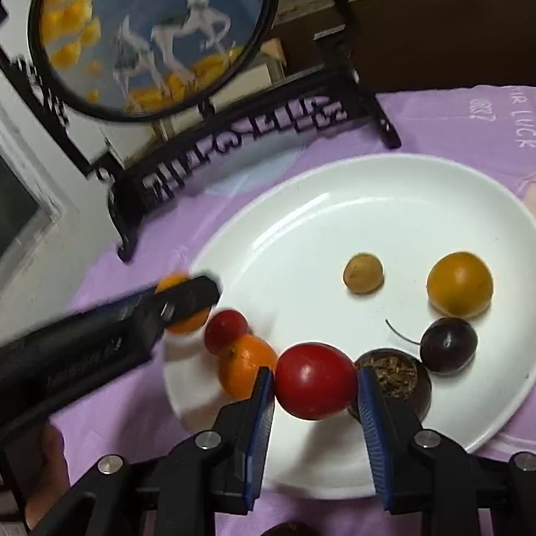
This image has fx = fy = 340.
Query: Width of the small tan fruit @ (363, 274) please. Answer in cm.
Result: 2.6 centimetres
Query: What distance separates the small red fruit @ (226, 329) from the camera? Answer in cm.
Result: 20.8 centimetres
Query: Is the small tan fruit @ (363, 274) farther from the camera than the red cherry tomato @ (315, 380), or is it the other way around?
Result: the small tan fruit
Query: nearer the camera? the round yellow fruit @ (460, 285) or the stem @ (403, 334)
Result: the round yellow fruit
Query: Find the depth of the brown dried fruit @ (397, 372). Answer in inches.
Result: 5.8 inches
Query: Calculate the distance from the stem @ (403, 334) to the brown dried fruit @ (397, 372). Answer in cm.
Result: 4.6 centimetres
